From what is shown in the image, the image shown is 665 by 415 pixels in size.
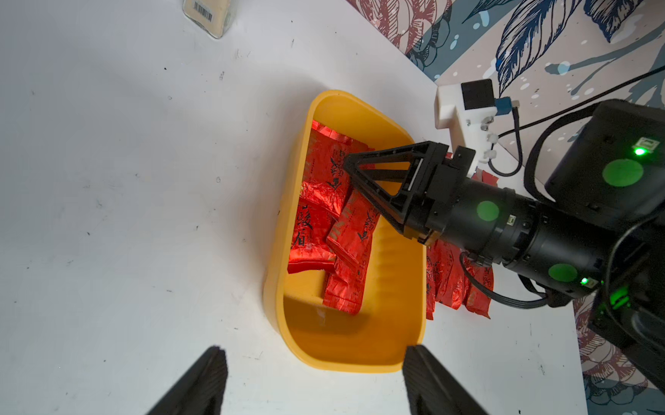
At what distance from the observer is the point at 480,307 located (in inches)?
16.10

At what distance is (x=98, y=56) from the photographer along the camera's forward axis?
206 millimetres

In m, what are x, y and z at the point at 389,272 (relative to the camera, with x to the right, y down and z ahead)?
(0.065, 0.071, 0.305)

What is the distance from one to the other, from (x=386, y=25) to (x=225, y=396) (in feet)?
1.839

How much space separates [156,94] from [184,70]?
1.48 inches

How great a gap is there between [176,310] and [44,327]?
0.251 ft

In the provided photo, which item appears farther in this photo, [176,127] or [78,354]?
[176,127]

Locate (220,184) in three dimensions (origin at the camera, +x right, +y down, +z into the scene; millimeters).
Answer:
(-108, -20, 239)

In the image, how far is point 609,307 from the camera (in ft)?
0.507

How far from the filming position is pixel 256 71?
29.1 cm

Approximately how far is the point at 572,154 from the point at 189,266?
0.278 metres

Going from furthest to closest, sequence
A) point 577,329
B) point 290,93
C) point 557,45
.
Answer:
point 577,329
point 557,45
point 290,93

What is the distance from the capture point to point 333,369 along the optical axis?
0.636ft

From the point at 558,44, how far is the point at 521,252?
50.9 cm

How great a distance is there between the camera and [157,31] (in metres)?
0.238

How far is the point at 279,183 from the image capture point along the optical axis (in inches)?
10.83

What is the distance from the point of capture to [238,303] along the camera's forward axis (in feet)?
0.738

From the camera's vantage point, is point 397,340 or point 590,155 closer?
point 590,155

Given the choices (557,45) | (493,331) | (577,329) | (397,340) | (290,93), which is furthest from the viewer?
(577,329)

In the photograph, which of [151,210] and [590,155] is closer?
[590,155]

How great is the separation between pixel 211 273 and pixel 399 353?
18.5 centimetres

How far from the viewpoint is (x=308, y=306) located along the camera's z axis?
0.852 feet

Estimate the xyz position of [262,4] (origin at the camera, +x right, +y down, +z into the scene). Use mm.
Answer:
(-89, -238, 317)
